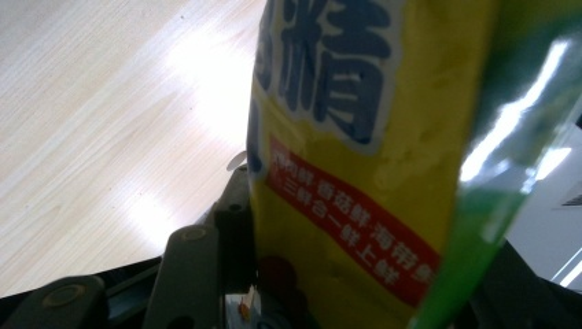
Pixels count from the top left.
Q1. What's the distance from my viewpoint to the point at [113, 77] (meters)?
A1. 0.222

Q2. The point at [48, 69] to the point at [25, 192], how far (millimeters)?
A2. 110

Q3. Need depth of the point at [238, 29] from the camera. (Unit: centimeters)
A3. 26.0

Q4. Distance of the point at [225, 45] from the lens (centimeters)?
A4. 26.1

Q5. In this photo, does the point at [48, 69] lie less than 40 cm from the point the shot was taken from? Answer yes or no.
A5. yes

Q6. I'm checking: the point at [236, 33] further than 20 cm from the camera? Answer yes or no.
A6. yes

